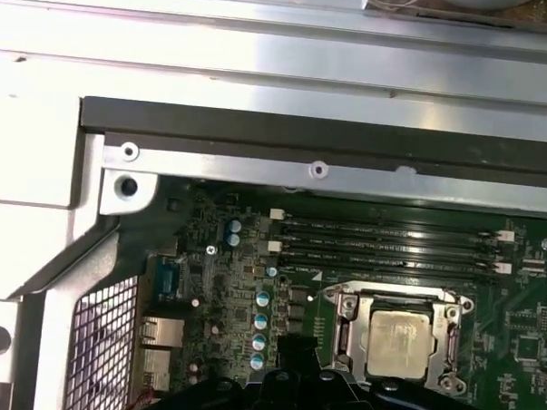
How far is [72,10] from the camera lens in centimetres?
26.5

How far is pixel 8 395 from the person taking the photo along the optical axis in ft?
0.346

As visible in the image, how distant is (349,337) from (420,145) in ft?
0.573

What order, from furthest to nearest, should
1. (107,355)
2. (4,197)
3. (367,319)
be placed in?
(367,319)
(107,355)
(4,197)

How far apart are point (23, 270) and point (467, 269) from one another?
0.247 metres

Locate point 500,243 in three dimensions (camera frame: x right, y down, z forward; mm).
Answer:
(146, 25, 230)

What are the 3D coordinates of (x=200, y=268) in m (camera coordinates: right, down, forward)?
(-0.049, 0.042, 0.240)

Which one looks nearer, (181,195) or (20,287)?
(20,287)

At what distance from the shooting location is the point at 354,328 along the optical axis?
23.4cm

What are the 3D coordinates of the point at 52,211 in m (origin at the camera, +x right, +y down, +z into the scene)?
(-0.059, 0.002, 0.095)

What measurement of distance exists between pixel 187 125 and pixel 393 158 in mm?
54

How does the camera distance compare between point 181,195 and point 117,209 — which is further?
point 181,195

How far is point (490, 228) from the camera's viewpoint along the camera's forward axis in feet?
0.798

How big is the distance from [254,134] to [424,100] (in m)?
0.225

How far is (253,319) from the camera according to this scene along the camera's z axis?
0.240 meters

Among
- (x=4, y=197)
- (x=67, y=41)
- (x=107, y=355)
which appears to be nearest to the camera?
(x=4, y=197)

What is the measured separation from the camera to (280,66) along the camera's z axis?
10.63 inches

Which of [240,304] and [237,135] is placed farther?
[240,304]

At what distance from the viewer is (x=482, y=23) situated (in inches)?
10.68

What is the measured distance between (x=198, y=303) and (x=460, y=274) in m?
0.175

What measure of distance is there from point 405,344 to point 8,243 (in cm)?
22.4

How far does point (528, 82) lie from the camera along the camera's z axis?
272 mm

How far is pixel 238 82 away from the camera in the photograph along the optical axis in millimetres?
270
